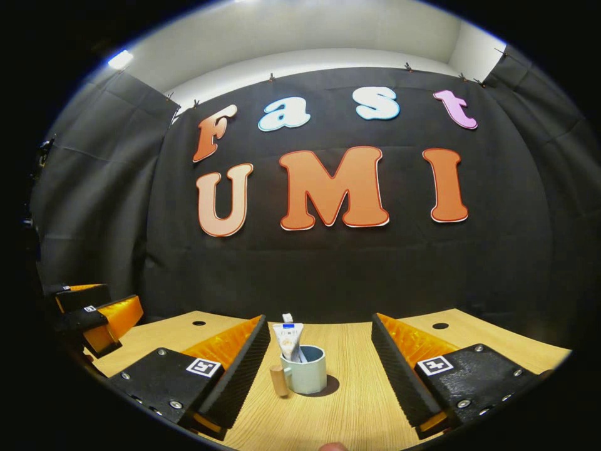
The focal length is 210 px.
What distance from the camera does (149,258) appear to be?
749mm

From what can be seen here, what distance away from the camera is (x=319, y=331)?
0.562 m

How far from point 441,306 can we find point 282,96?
3.912ft

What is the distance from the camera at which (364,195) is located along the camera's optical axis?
0.617 metres

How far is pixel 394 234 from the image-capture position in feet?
1.942

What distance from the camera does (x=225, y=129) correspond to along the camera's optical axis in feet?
2.676

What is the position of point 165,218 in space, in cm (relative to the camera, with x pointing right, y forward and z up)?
(-65.9, 81.5, 4.1)

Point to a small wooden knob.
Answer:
[278, 381]

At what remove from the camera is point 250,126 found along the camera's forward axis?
775mm

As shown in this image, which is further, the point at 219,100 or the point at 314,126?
the point at 219,100

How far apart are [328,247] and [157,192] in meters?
0.889

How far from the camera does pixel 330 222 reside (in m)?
0.647

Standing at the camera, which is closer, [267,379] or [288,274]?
[267,379]

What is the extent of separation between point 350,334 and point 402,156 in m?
0.687

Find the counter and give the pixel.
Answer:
(354,400)

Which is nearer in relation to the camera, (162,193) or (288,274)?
(288,274)

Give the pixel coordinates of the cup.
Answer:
(305, 371)

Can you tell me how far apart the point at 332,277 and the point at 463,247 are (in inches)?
19.11

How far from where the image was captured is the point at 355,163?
0.629 m

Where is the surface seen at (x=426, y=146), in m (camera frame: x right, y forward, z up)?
(0.445, 0.568, 0.332)
